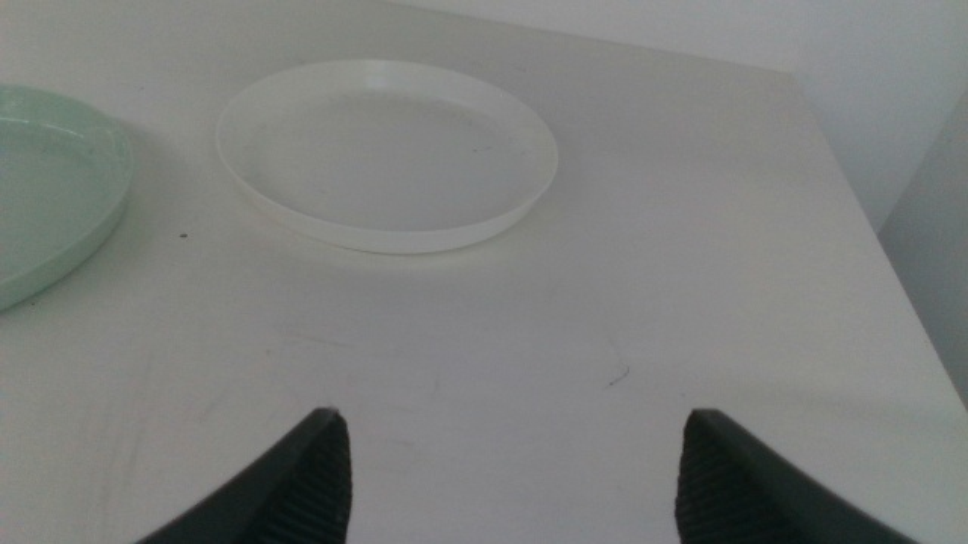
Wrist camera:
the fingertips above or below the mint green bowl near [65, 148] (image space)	below
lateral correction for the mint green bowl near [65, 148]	left
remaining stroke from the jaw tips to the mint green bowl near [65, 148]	265 mm
